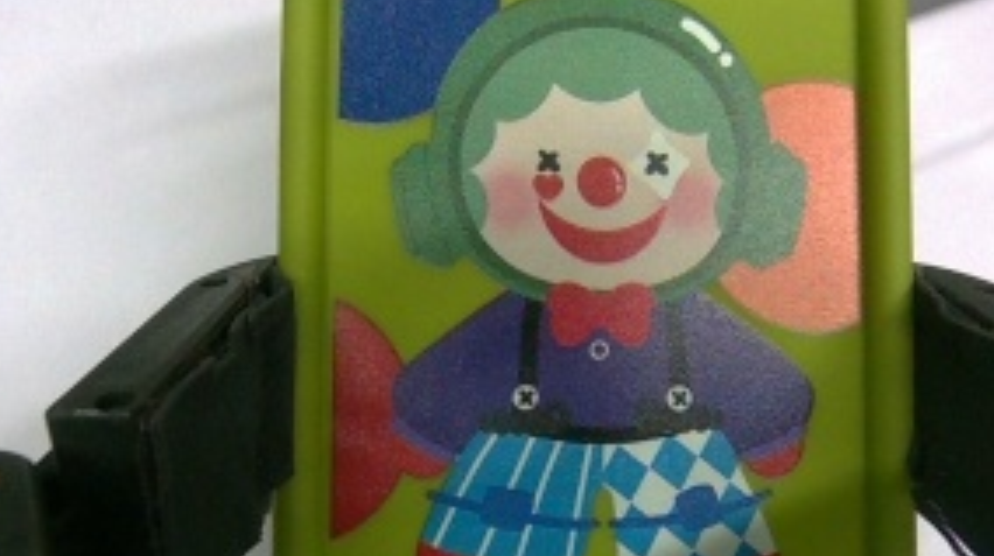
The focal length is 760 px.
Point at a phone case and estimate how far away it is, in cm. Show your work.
Position in the image: (593, 508)
Edges: (292, 279), (908, 279)
Span in the image = 908 - 292 = 616 px
True span: about 6.6 cm
Distance from the camera = focal length * true span / span in the image = 760 * 6.6 / 616 = 8.1 cm
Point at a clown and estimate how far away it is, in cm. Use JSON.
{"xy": [603, 180], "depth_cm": 8.3}
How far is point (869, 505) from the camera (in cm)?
8.1
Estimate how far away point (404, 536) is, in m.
0.08
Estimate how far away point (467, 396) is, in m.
0.08
